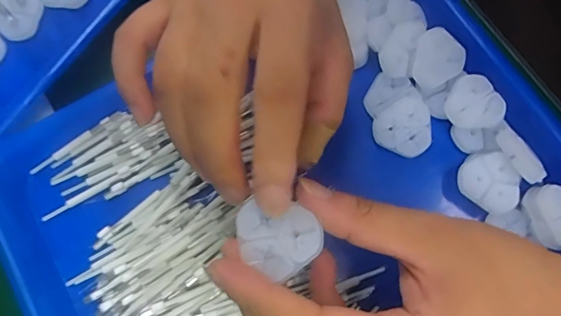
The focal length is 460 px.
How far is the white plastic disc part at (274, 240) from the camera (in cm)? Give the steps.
Edges: (236, 235), (324, 235)
True size: about 3.8 cm
Size in pixels = 324 - 236 = 88 px
Distance = focal length * true size / size in pixels = 460 * 3.8 / 88 = 19.9 cm
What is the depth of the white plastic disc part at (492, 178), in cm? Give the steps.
Edges: (457, 181), (520, 181)
True size: about 3.9 cm
Size in pixels = 520 - 457 = 63 px
Distance = focal length * true size / size in pixels = 460 * 3.9 / 63 = 28.5 cm
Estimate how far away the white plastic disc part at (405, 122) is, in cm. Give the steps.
Edges: (411, 94), (410, 158)
True size: about 4.1 cm
Size in pixels = sqrt((411 - 410)^2 + (158 - 94)^2) = 64 px
Distance = focal length * true size / size in pixels = 460 * 4.1 / 64 = 29.5 cm
